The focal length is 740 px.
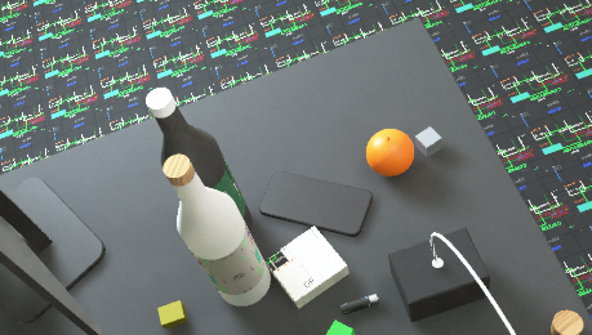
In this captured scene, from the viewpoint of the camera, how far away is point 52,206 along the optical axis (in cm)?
114.6

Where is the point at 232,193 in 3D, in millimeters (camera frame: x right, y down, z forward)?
(-85, 36, 986)

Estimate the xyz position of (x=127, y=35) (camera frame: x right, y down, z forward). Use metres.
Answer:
(-0.517, -0.403, 2.264)

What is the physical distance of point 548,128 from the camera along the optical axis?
71.64 inches

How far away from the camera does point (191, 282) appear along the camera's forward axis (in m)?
1.041

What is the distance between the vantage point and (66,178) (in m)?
1.184

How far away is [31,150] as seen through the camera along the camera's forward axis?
82.21 inches

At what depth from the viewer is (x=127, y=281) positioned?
1.061 meters

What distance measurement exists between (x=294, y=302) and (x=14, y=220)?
16.35 inches

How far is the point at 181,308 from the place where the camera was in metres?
1.003

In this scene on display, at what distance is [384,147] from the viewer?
3.387 ft

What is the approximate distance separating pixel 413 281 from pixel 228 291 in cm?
23.9

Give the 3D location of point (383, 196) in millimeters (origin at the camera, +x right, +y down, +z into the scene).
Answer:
(124, 42, 1061)

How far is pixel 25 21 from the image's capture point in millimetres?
2389
